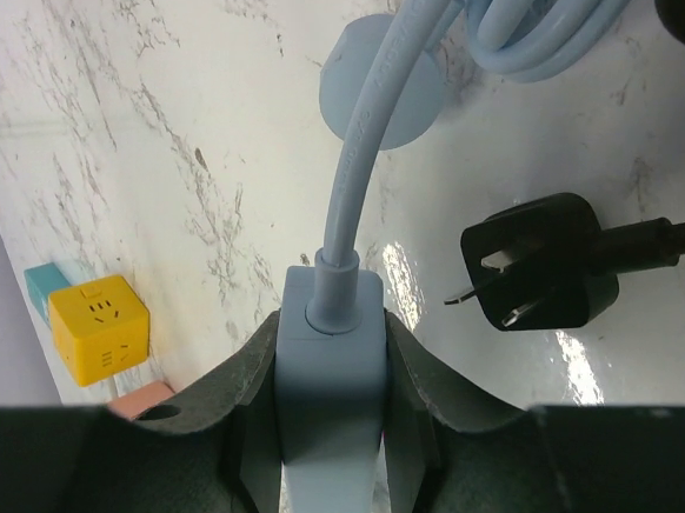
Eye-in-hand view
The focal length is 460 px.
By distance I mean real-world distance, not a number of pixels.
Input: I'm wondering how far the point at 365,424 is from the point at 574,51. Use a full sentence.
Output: The point at 365,424 lies at a distance from the point at 574,51 of about 10.8 centimeters.
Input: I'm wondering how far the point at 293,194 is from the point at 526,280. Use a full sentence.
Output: The point at 293,194 lies at a distance from the point at 526,280 of about 12.2 centimeters.
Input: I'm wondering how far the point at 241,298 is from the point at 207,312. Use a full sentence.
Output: The point at 241,298 lies at a distance from the point at 207,312 of about 4.9 centimeters.
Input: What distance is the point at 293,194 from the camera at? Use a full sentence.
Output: In camera coordinates, the point at 293,194 has a depth of 21.5 centimeters.
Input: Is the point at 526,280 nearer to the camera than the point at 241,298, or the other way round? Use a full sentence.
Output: Comparing how far the point at 241,298 and the point at 526,280 are from the camera, the nearer is the point at 526,280.
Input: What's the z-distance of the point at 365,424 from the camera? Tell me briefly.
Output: The point at 365,424 is at a depth of 11.2 centimeters.
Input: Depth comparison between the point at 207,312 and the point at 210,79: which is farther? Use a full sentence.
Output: Between the point at 210,79 and the point at 207,312, the one that lies farther from the camera is the point at 207,312.
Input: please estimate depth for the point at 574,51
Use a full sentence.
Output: Relative to the camera, the point at 574,51 sits at a depth of 11.7 centimeters.
